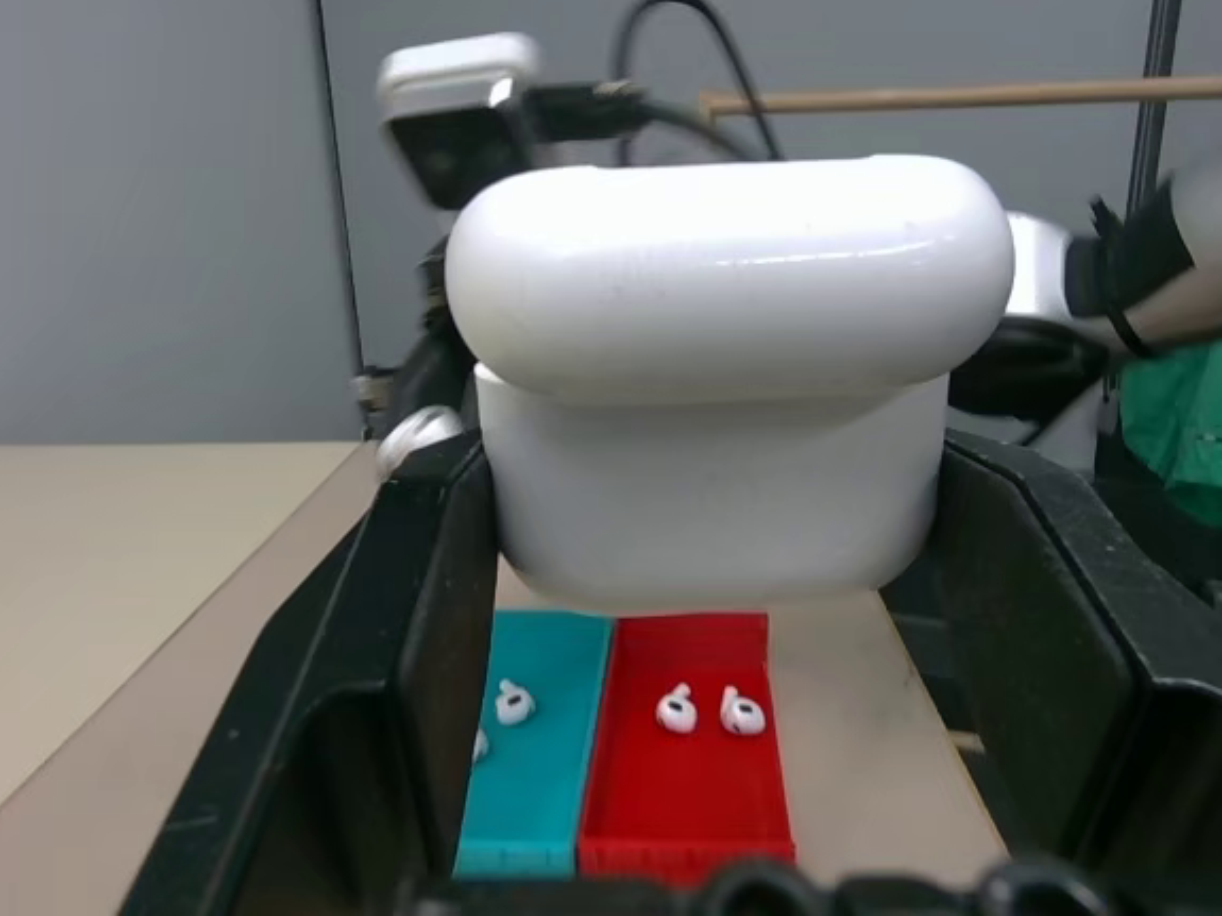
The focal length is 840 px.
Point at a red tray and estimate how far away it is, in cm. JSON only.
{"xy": [676, 804], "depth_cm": 30.2}
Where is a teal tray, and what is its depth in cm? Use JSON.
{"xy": [542, 825], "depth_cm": 29.7}
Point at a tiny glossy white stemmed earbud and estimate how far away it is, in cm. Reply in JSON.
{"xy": [676, 713], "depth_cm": 34.1}
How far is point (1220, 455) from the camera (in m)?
0.840
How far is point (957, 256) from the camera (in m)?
0.072
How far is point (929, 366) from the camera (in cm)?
7.7
